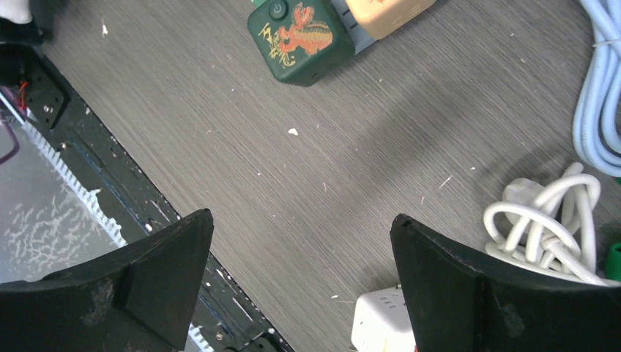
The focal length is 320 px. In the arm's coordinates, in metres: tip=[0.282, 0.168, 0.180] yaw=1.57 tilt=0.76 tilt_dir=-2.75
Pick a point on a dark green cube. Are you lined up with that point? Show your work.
Dark green cube: at (300, 33)
Going straight down, the gripper lands at: (363, 167)
Error right in the image ≈ -0.030 m
Error up in the image ≈ 0.104 m
Image right, in the arm's axes = (cos(yaw), sin(yaw)) = (cos(1.57), sin(1.57)) = (0.001, 1.000)
Image up, in the arm's axes = (-sin(yaw), cos(yaw)) = (-1.000, 0.001)
Move = error right × image right + error up × image up = -0.030 × (0.001, 1.000) + 0.104 × (-1.000, 0.001) = (-0.104, -0.030) m
Goal = tip + move = (0.282, 0.168) + (-0.104, -0.030) = (0.178, 0.138) m
Distance to move = √((-0.104)² + (-0.030)²) = 0.108 m
Lined up (within 0.02 m)? 0.108 ≥ 0.02, so no
